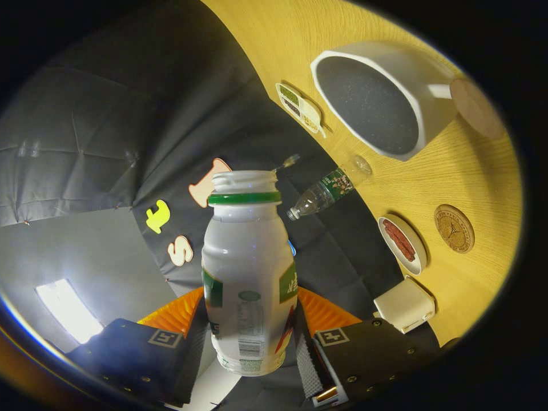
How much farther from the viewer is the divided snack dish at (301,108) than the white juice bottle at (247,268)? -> about 32.8 cm
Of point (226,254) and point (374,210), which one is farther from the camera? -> point (374,210)
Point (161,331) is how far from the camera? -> about 5.4 cm
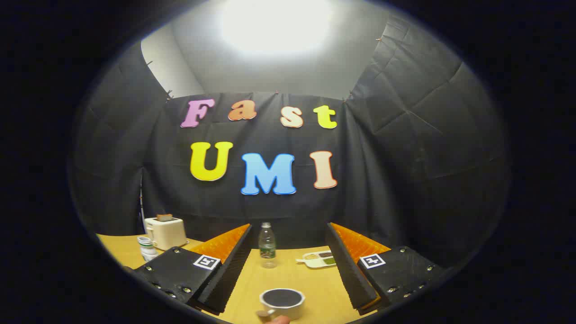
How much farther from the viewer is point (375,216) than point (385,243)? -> about 14.6 cm
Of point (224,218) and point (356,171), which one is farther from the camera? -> point (356,171)
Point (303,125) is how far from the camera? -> about 104.0 cm
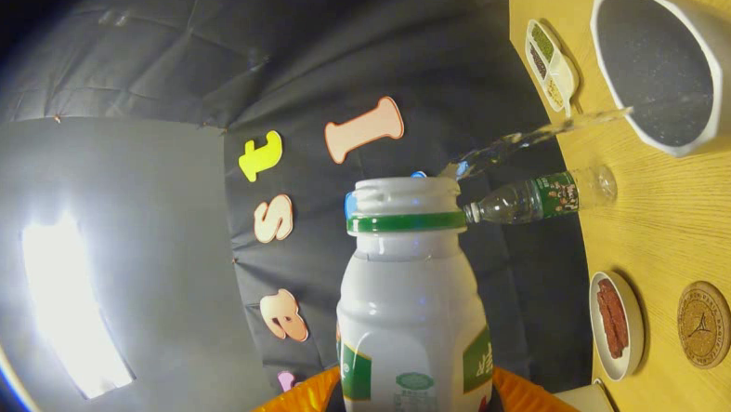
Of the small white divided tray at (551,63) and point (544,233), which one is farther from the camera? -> point (544,233)
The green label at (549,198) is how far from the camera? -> about 32.6 cm
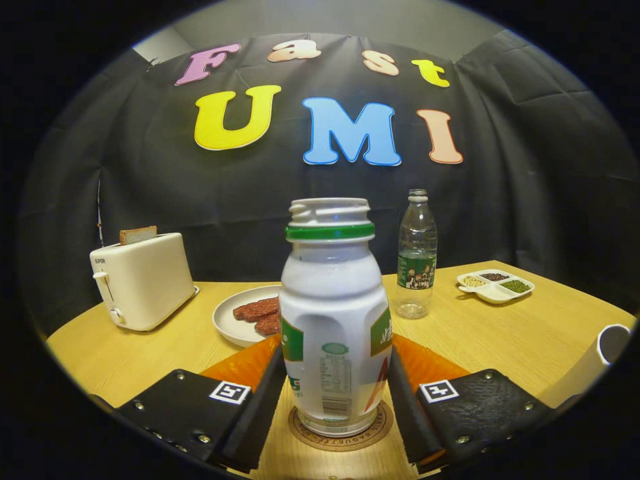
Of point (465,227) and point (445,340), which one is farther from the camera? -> point (465,227)
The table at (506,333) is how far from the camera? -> about 20.1 cm
